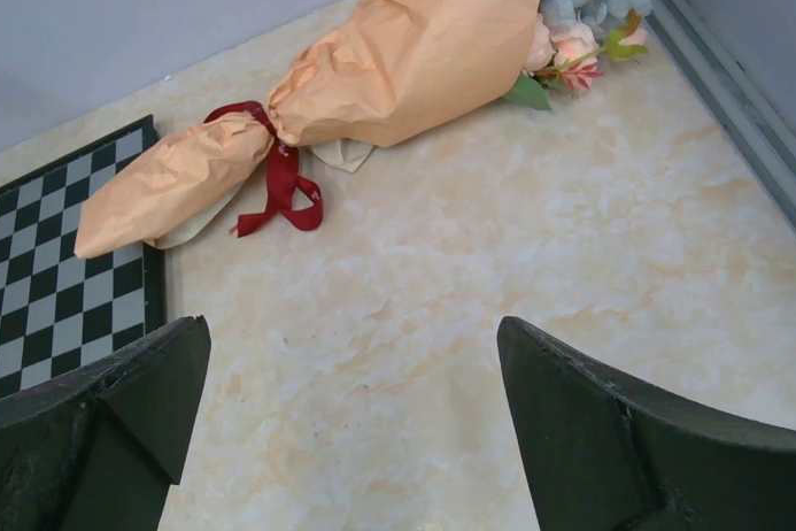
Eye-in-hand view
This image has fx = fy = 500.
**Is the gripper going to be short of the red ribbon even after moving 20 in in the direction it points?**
no

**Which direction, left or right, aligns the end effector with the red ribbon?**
left

